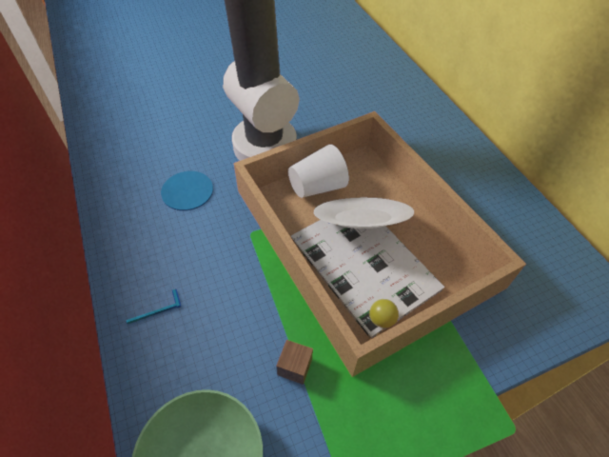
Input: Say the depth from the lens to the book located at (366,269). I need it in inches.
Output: It's 28.6 in away.
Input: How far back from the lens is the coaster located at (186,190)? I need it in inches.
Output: That's 33.0 in.
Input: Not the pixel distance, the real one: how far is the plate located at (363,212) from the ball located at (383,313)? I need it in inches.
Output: Approximately 7.8 in.
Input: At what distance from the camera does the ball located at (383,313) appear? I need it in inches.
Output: 25.1 in or so.
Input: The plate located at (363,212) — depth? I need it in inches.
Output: Close to 30.2 in.
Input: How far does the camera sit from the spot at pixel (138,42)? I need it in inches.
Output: The depth is 44.9 in.
